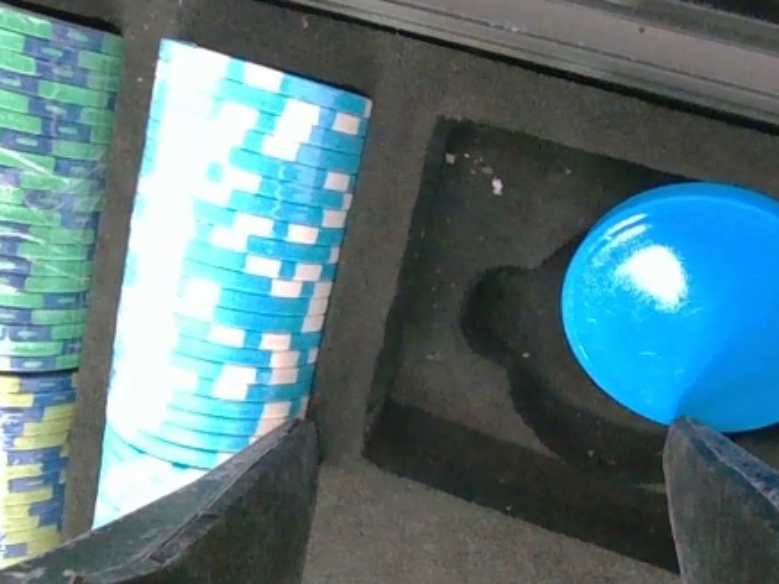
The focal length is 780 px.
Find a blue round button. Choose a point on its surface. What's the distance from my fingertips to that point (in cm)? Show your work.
Where the fingertips would meet: pixel (492, 432), depth ≈ 14.9 cm
Blue round button: pixel (708, 309), depth ≈ 12.9 cm
Ahead = object depth − fingertip depth = 12.9 − 14.9 = -2.0 cm
Right of the fingertips ≈ 3.6 cm
Down from the fingertips ≈ -2.3 cm
Straight-line distance = √(ahead² + right² + down²) = √((-2.0)² + 3.6² + (-2.3)²) = 4.7 cm
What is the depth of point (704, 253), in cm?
12.5
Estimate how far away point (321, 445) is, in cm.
15.1
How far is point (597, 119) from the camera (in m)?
0.128
